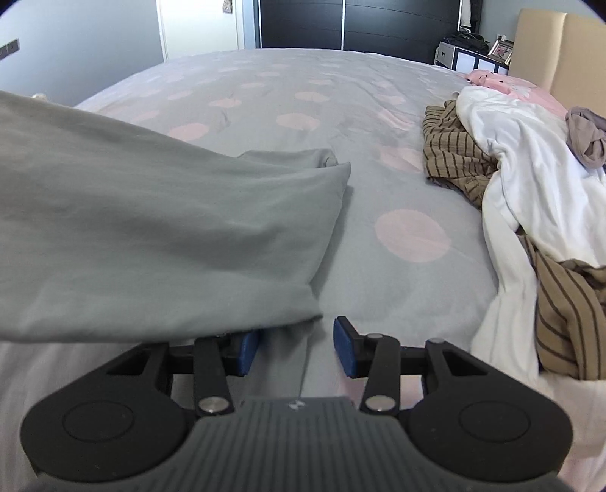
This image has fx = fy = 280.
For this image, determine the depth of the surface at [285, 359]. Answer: 16.4 centimeters
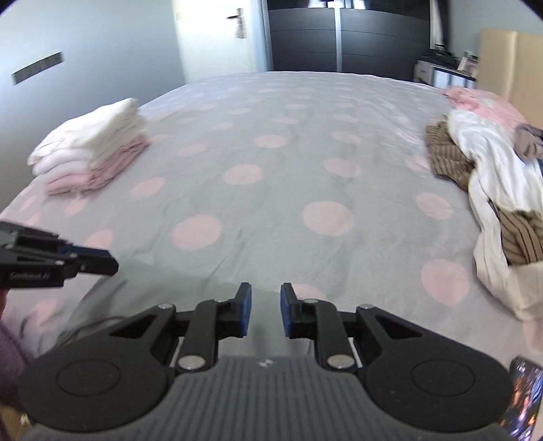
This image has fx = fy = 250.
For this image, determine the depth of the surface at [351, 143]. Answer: 52.1 centimeters
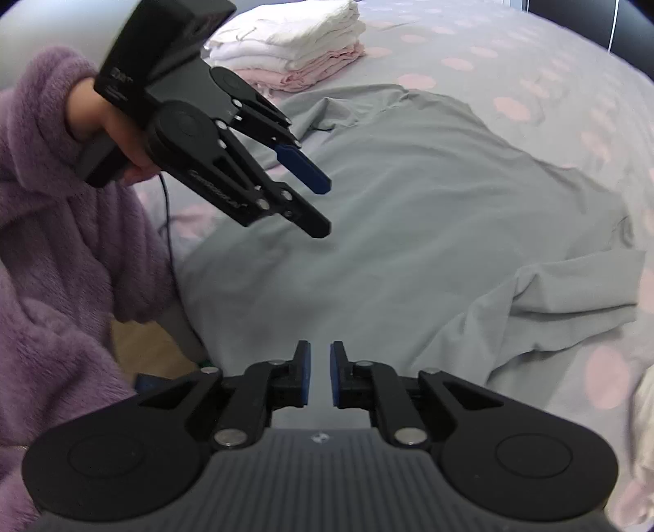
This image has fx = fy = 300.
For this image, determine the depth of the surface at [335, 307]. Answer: 29.2 centimeters
